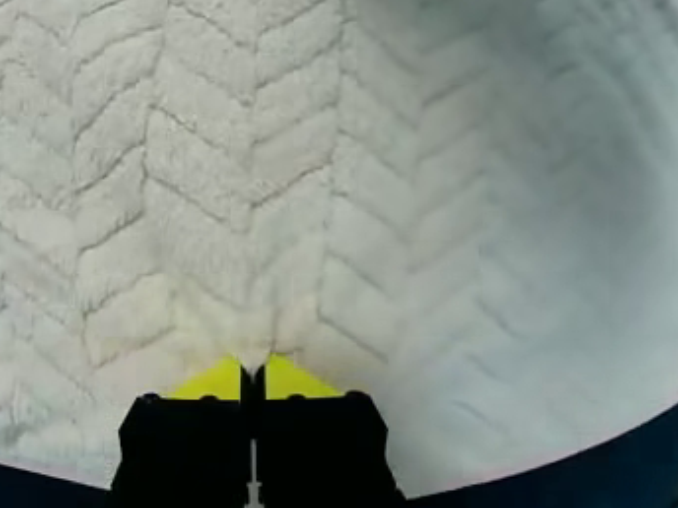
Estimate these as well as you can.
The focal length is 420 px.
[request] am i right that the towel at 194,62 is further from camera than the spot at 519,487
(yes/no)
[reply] No.
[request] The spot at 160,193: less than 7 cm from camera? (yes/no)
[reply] No.
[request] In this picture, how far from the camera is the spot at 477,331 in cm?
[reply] 13.2
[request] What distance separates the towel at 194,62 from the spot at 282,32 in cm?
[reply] 2.7
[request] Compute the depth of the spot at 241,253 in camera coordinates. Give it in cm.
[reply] 10.9
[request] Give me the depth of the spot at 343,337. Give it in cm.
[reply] 11.9
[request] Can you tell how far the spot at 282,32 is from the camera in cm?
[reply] 10.6
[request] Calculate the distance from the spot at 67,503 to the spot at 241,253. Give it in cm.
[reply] 10.8
